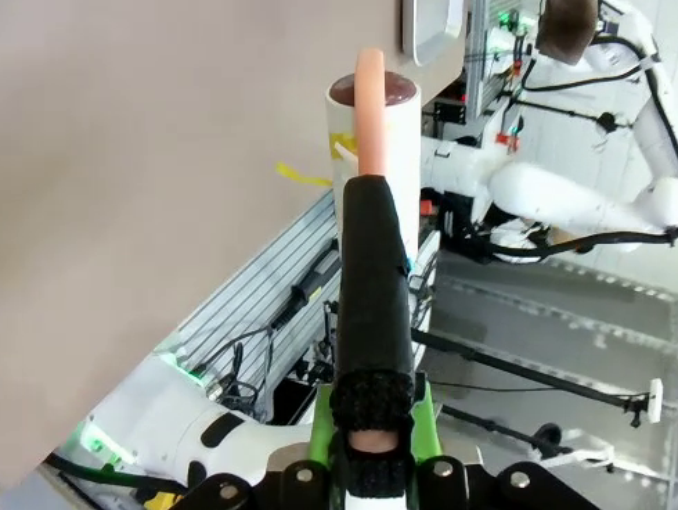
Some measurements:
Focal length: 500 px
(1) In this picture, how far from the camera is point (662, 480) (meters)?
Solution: Close to 2.563m.
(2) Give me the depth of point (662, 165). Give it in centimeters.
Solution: Maybe 87.2cm.
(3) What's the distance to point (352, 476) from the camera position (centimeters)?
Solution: 11.4cm, roughly.
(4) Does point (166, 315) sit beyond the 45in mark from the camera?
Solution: nope
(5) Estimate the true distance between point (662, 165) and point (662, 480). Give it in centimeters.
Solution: About 276.5cm, straight-line.
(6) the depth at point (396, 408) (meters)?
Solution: 0.110m.
